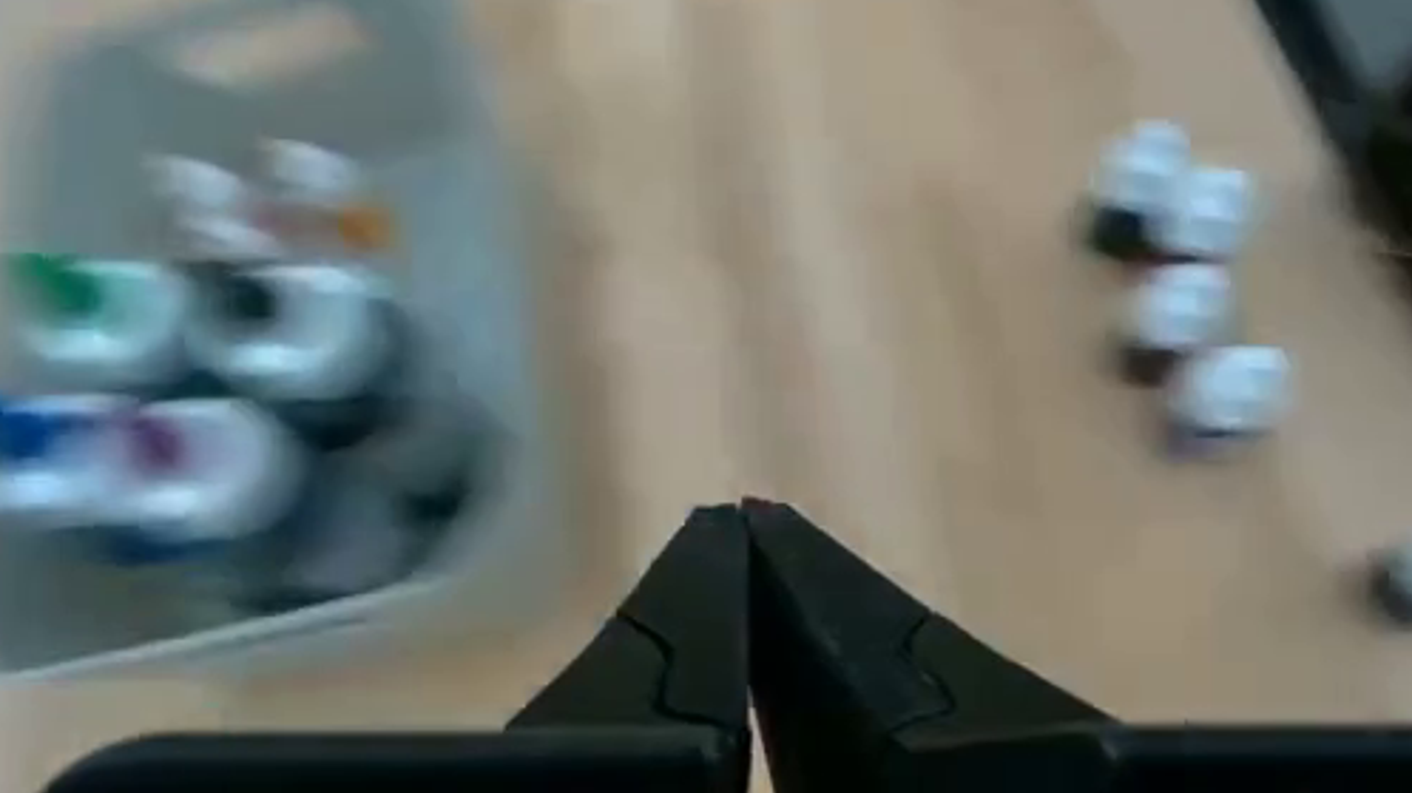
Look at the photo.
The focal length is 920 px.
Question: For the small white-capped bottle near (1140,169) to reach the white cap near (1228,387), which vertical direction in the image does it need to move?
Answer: down

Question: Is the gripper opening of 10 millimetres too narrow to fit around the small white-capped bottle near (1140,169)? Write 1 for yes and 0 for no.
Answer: 1

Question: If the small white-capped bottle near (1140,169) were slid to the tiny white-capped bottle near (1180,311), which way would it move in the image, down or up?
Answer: down

